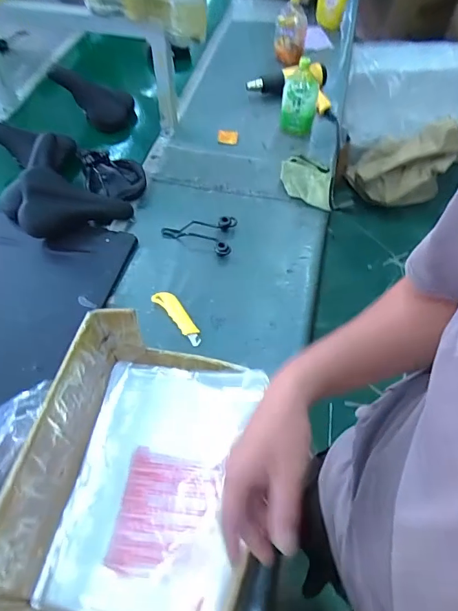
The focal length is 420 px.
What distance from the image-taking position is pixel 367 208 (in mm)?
1977

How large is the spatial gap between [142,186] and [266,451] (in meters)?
0.901

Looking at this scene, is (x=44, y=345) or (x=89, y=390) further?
(x=44, y=345)

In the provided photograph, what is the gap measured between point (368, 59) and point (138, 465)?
7.131 feet

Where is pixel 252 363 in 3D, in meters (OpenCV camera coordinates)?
(0.049, 0.120, 0.876)

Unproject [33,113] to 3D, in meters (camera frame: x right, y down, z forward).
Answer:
(-0.606, -0.596, 1.316)

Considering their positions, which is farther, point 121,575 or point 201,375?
point 201,375

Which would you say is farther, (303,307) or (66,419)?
(303,307)

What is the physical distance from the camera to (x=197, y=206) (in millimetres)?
1110

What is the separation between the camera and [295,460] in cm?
38.6

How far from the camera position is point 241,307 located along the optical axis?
937 millimetres

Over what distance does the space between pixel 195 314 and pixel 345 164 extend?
151.6cm

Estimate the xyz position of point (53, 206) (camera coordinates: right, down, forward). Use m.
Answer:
(-0.408, -0.229, 0.984)

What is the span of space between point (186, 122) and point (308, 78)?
0.391m

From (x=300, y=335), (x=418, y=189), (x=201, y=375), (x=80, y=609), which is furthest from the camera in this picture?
(x=418, y=189)

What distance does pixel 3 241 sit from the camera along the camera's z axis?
102.9cm

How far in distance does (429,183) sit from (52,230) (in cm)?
163.7

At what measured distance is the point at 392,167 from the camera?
1850 millimetres

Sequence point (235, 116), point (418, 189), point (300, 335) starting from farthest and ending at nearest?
point (418, 189) > point (235, 116) > point (300, 335)

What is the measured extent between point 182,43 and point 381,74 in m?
1.251

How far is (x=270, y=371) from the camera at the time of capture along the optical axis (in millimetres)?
866

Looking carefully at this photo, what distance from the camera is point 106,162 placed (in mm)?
1141

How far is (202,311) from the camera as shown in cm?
93.4
